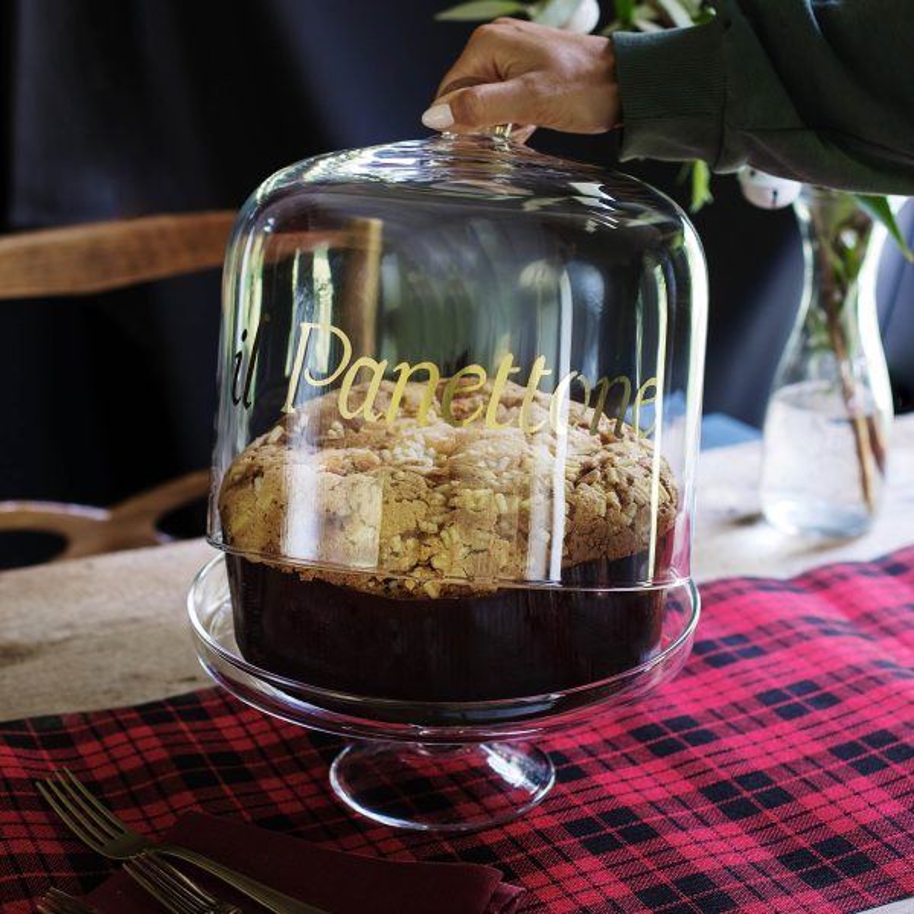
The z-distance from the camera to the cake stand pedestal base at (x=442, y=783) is 109 cm.
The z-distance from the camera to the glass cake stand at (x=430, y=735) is 99 cm.
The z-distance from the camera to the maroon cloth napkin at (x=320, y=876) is 99 cm.
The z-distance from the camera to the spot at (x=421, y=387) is 103 cm.
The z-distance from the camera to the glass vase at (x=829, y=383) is 142 cm.
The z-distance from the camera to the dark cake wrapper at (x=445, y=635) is 100 cm.
